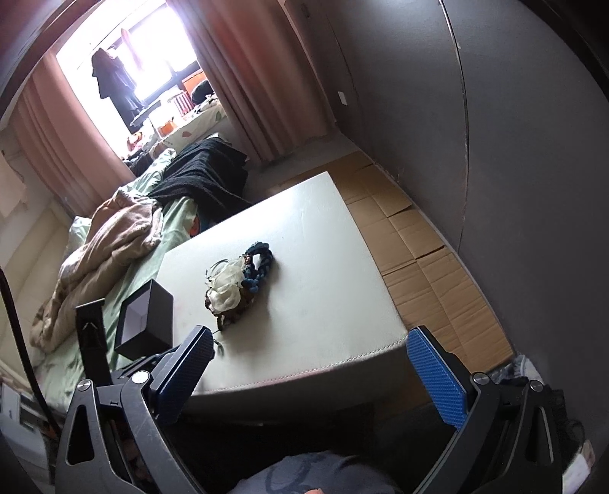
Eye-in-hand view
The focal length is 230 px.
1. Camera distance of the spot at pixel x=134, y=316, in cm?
36
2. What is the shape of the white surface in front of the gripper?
Roughly rectangular
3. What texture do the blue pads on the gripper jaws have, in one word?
Ridged
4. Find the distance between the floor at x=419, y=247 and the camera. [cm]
76
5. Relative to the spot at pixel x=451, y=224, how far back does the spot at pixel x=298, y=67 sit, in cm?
51
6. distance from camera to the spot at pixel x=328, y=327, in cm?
24
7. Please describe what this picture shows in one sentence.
The picture shows a bedroom in which two black gripper jaws with blue pads face a white surface holding a dark braided item with a pale flower and a black box, with an untidy bed and a bright curtained window beyond.
